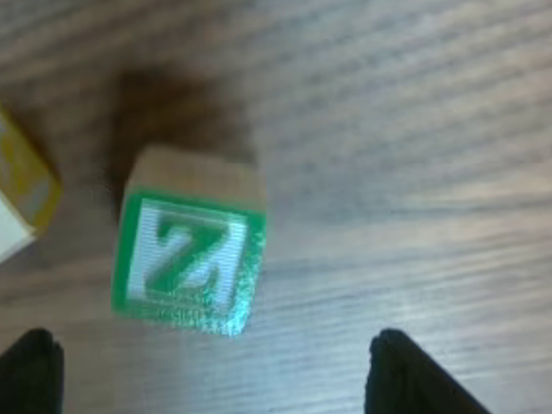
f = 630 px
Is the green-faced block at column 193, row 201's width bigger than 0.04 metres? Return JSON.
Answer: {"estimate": false}
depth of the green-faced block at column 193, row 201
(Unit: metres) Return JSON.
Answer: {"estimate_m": 0.129}
